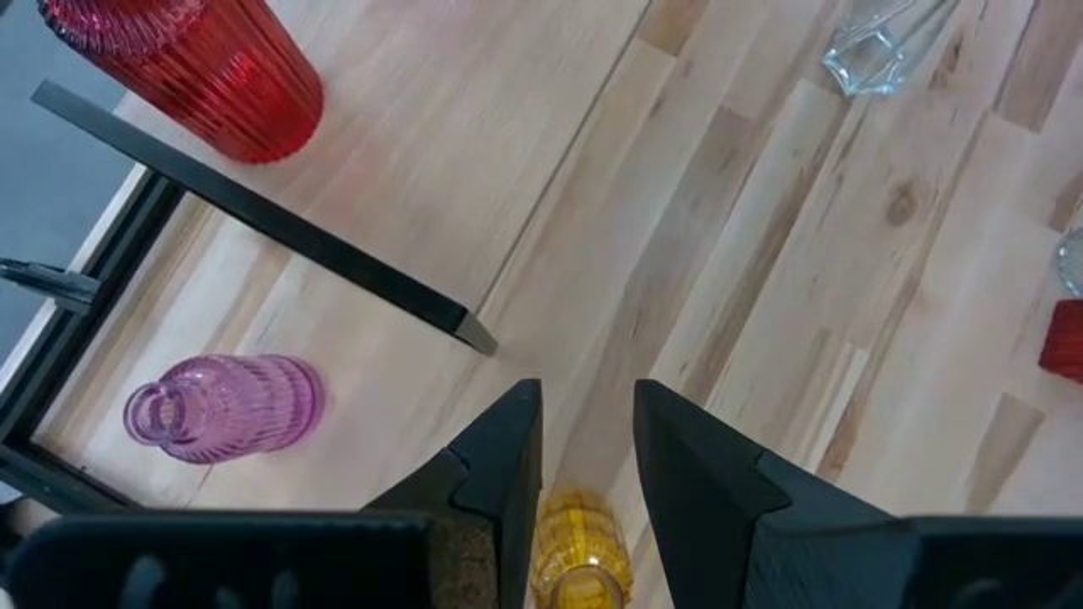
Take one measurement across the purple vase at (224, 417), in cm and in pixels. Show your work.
Actual span ≈ 5.7 cm
Opposite edges: (224, 356), (224, 460)
Apparent span = 460 − 356 = 104 px
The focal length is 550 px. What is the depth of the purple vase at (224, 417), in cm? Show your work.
Distance = focal length × actual span / apparent span = 550 × 5.7 / 104 = 30.1 cm
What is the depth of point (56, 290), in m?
0.365
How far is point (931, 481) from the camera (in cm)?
37.5
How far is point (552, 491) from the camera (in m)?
0.376
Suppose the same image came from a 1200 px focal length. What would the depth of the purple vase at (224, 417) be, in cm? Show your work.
Distance = focal length × actual span / apparent span = 1200 × 5.7 / 104 = 65.8 cm
